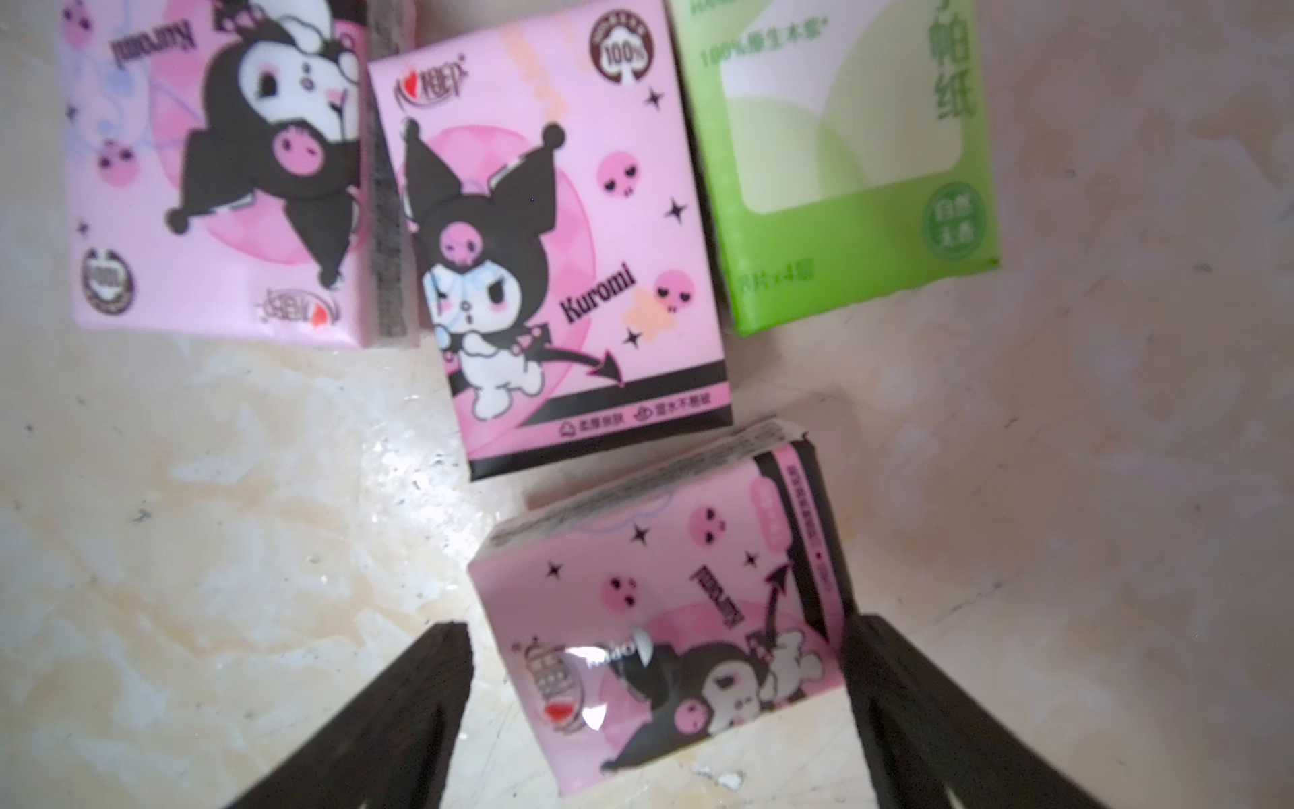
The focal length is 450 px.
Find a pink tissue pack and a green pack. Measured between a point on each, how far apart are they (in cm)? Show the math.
Pink tissue pack: at (667, 596), depth: about 8.8 cm
Green pack: at (833, 91), depth: about 7.9 cm
Gap across the image: about 9.0 cm
Depth gap = 8.8 - 7.9 = 0.9 cm
Straight-line distance = sqrt(gap across the image^2 + depth gap^2) = sqrt(9.0^2 + 0.9^2) = 9.0 cm
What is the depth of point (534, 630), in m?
0.088
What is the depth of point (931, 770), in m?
0.079
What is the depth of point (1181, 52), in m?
0.106
